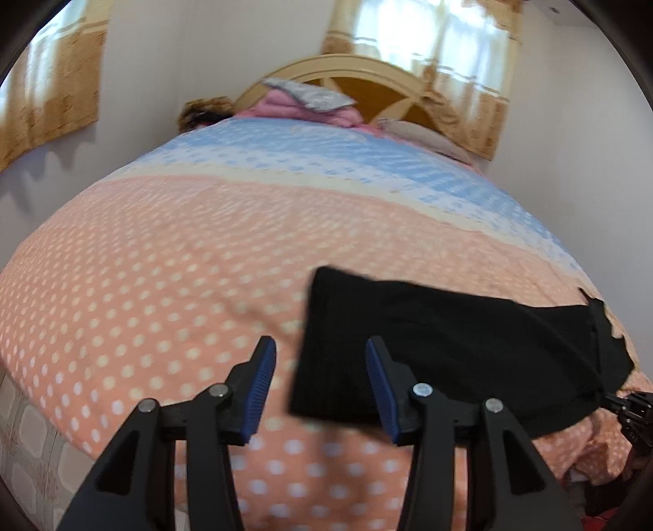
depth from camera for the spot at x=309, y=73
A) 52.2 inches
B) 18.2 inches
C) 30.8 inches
A

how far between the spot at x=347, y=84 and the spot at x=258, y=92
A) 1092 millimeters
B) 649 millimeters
B

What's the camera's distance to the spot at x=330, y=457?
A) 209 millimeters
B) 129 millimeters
B

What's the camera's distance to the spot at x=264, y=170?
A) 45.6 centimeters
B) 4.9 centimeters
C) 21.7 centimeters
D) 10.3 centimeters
A

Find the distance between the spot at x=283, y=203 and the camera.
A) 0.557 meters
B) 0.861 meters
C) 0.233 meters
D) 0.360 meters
D

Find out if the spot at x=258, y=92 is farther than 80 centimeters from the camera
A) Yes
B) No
A

